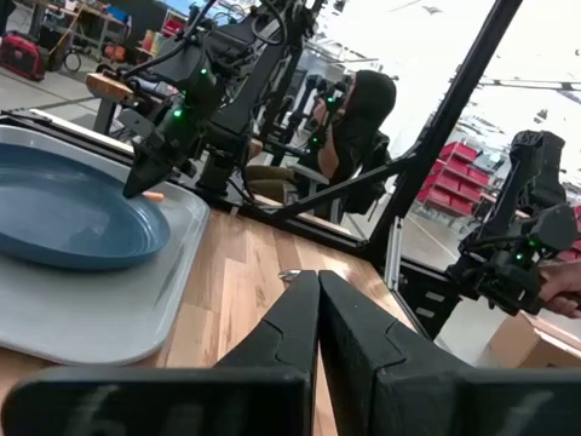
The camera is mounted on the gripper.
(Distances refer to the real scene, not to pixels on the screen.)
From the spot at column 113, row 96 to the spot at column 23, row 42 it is 3519 millimetres.
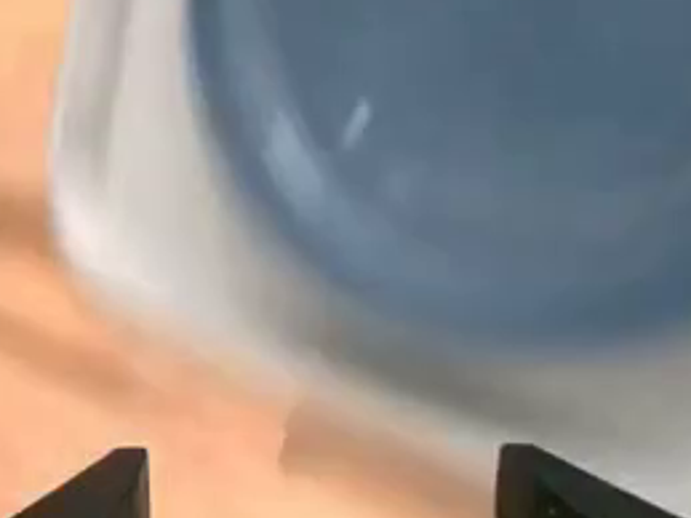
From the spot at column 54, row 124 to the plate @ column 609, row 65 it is 240 millimetres.
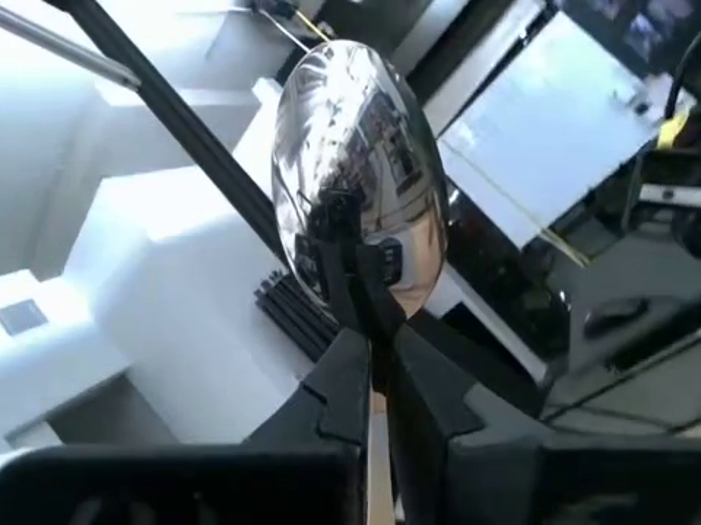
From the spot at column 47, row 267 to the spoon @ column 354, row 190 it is 3910 millimetres.
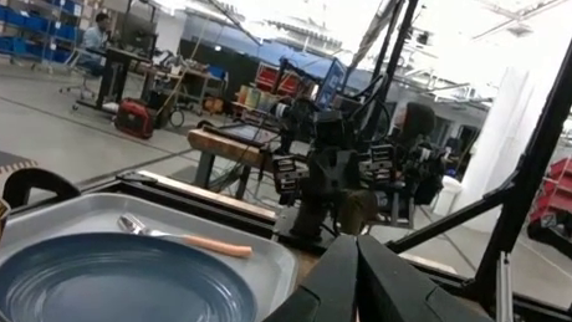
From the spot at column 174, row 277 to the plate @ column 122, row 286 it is 66 millimetres.
